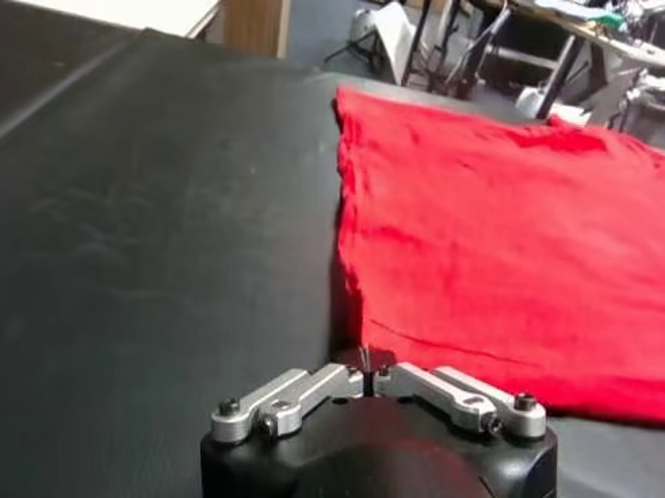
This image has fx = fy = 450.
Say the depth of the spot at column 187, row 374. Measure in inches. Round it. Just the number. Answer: 8
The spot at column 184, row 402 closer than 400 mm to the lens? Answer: Yes.
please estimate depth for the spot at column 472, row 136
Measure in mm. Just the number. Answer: 503
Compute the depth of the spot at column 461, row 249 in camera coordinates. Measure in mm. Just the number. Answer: 337
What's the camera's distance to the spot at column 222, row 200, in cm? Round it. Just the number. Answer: 33
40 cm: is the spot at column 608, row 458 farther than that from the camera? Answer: No.
